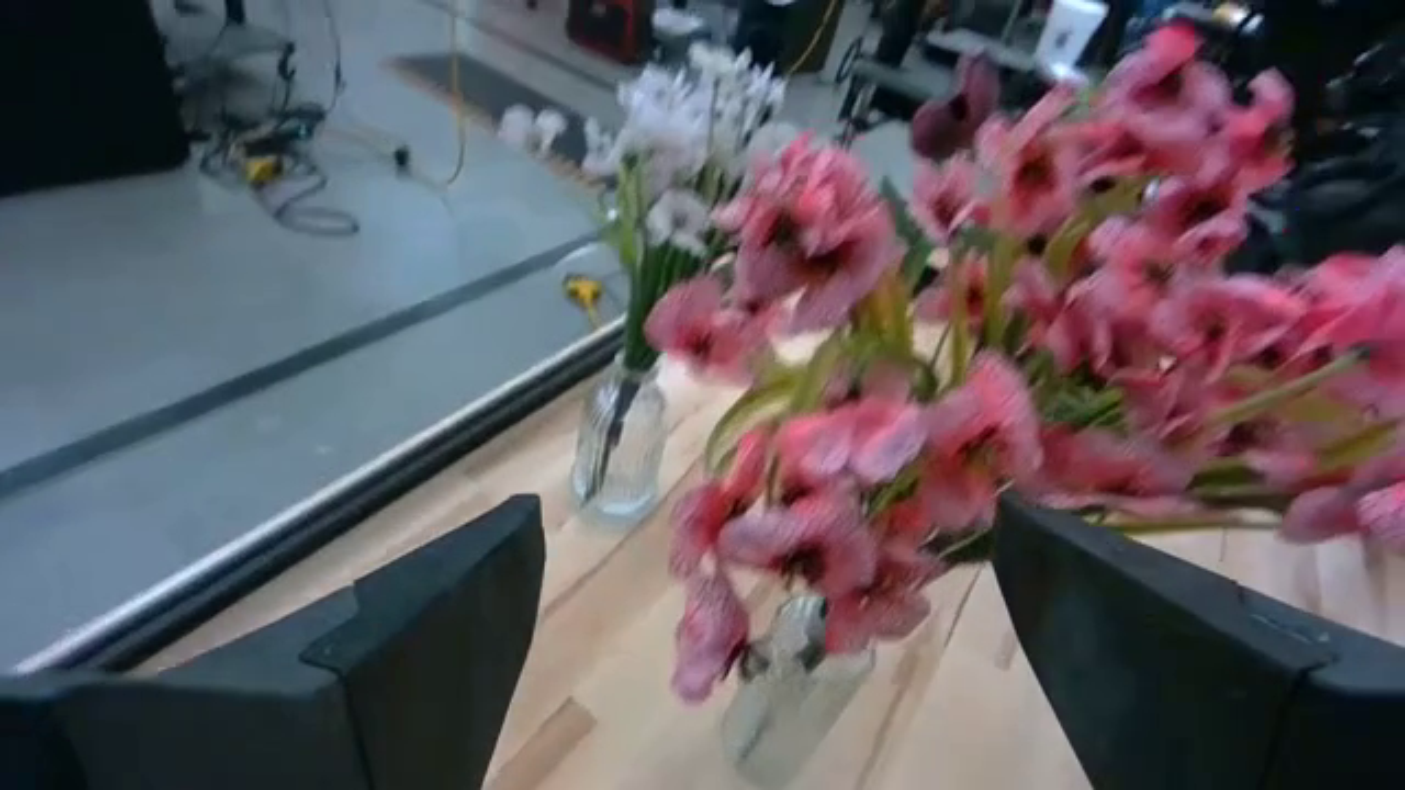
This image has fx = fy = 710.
Can the hand, opened 0.08 meters, get around the vase located at (622,437)? (yes/no) yes
Does the white flower located at (675,222) measure less than 0.01 meters from side to side? (yes/no) no
Now determine: the white flower located at (675,222) or the vase located at (622,437), which is farther from the camera? Tell me briefly. The vase is deeper.
